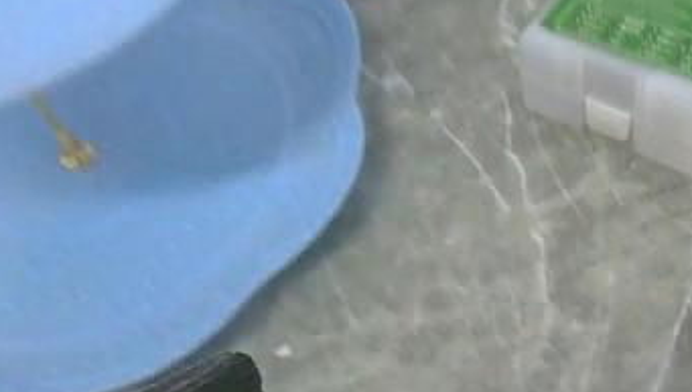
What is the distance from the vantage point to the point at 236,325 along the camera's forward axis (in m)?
0.348

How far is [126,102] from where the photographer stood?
1.441 ft

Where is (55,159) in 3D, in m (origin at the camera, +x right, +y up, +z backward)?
(-0.121, 0.014, -0.418)

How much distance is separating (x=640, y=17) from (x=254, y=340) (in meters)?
0.197

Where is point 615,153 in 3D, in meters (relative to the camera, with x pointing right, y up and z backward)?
(0.112, 0.018, -0.358)

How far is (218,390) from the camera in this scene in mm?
143

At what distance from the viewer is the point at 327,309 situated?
0.343 m

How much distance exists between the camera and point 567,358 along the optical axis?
30.4 cm

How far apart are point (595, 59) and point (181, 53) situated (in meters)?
0.207

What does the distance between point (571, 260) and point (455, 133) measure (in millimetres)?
85

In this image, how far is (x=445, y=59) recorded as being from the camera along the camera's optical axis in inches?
16.36

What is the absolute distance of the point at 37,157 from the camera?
0.422m

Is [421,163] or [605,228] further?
[421,163]

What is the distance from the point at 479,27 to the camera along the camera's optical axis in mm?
424

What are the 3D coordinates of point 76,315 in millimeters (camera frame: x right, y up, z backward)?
(-99, -46, -361)

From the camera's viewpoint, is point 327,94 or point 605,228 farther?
point 327,94

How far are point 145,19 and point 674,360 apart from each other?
0.205m

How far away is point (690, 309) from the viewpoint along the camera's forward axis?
0.999ft

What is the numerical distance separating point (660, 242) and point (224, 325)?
0.544 feet

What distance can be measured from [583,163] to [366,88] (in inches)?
4.32

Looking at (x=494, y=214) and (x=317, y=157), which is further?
(x=317, y=157)
